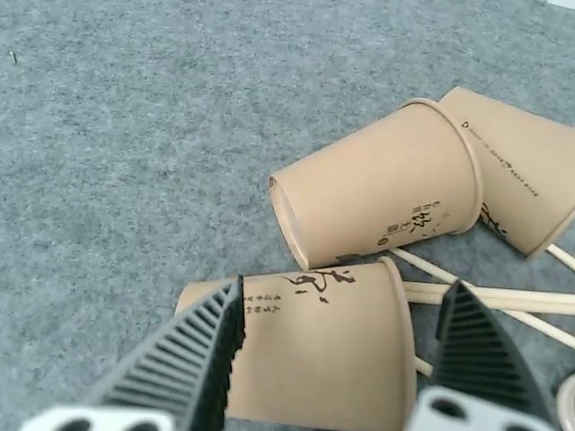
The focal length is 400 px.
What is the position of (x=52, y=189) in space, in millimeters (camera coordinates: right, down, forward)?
(-127, -15, 222)

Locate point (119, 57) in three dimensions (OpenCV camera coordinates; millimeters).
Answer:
(-112, -106, 273)

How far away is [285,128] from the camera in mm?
259

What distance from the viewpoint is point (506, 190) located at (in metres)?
0.198

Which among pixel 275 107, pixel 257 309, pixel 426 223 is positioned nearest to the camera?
pixel 257 309

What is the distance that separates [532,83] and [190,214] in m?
0.265

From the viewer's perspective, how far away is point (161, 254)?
0.688ft

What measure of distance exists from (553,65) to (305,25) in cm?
19.4

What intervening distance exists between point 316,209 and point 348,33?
0.194m

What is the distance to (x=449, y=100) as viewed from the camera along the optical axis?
21.7 cm

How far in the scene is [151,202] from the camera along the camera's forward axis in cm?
22.4

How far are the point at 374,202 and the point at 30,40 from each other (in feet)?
0.847

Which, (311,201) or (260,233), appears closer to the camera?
(311,201)

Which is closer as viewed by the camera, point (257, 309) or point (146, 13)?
point (257, 309)

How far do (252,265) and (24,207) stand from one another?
12.4 centimetres

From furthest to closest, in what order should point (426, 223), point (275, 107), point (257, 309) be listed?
1. point (275, 107)
2. point (426, 223)
3. point (257, 309)

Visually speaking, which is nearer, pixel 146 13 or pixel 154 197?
pixel 154 197

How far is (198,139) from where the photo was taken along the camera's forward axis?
247mm

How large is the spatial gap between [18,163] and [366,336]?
0.210 metres

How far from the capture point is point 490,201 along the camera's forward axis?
206 millimetres

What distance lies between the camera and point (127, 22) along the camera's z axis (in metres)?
0.291

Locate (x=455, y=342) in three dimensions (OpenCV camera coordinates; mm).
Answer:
(40, 30, 96)

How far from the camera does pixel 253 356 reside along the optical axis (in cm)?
13.9
